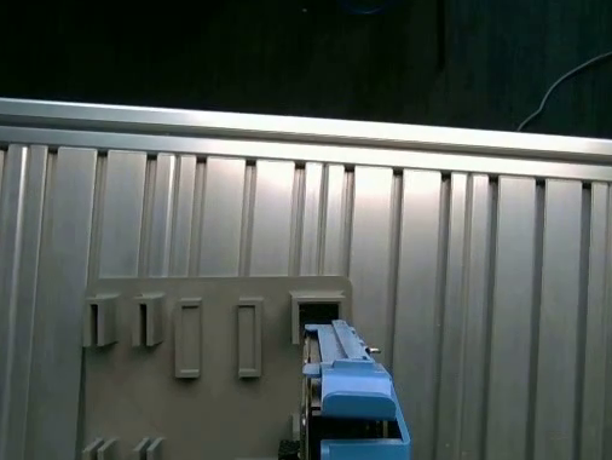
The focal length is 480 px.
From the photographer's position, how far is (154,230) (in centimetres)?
38.1

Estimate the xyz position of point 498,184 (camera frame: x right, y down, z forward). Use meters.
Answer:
(0.158, -0.037, 0.388)

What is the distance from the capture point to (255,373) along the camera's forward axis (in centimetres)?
35.8

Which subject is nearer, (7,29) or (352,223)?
(352,223)

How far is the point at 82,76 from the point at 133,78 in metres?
0.123

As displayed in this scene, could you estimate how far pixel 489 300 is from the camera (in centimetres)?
38.2

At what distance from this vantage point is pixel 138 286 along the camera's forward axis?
0.370 m

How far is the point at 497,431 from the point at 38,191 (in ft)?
1.359

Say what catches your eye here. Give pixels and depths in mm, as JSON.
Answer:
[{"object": "fixture plate", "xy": [208, 403], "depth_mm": 364}, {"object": "disk", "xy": [356, 440], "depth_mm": 109}]

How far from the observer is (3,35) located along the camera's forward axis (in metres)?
1.196

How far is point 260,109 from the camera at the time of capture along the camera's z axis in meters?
1.187

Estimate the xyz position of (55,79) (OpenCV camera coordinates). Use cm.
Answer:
(-61.1, -36.6, 118.9)

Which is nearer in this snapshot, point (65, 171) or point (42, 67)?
point (65, 171)

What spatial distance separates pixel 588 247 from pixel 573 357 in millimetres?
91

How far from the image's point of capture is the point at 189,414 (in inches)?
14.32

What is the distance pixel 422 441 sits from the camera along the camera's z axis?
1.220ft

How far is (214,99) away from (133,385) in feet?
3.074
